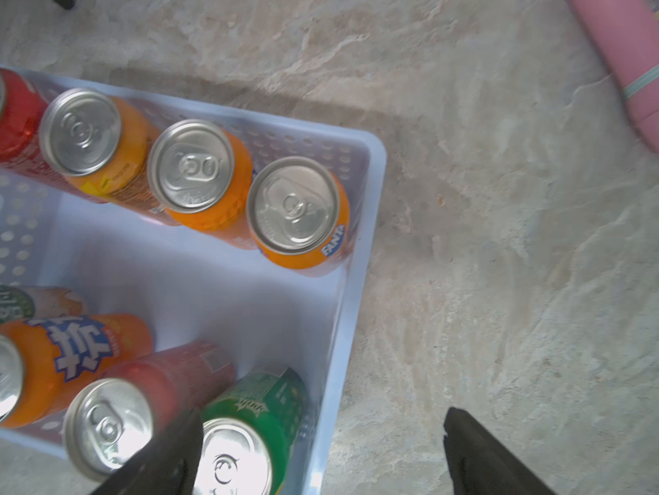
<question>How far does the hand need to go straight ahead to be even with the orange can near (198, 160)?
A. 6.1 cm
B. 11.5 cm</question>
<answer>B.</answer>
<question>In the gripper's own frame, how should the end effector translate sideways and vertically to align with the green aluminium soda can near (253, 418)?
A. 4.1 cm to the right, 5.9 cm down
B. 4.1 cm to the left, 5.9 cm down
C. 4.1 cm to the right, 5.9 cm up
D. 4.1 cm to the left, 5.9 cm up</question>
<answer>B.</answer>
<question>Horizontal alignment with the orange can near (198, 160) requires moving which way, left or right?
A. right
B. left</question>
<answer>B.</answer>
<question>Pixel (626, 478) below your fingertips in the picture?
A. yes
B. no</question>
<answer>A.</answer>
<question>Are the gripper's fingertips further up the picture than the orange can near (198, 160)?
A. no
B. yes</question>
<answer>A.</answer>
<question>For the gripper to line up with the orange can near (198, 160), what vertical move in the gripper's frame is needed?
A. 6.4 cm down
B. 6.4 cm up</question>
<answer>B.</answer>
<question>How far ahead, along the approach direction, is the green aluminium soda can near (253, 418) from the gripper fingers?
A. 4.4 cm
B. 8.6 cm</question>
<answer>A.</answer>
